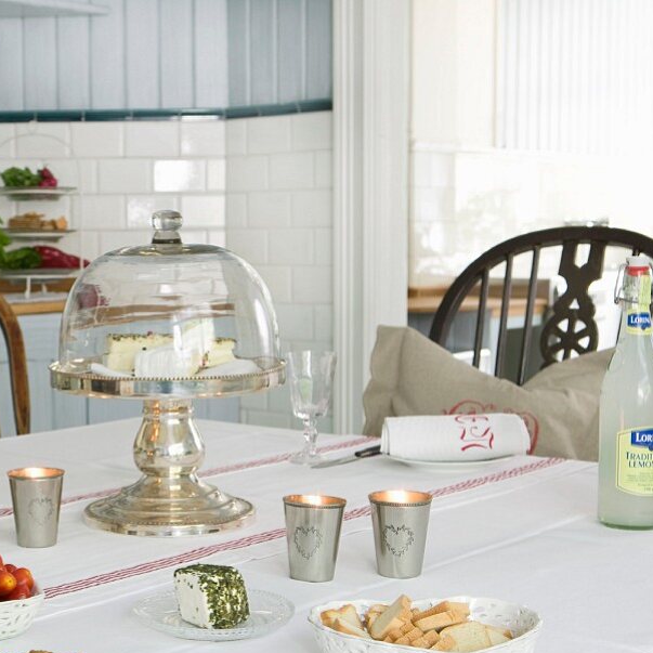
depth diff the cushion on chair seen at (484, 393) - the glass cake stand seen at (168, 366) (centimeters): 69
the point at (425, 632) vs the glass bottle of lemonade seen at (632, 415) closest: point at (425, 632)
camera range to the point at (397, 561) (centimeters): 211
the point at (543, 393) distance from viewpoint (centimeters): 307
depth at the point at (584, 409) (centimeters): 307
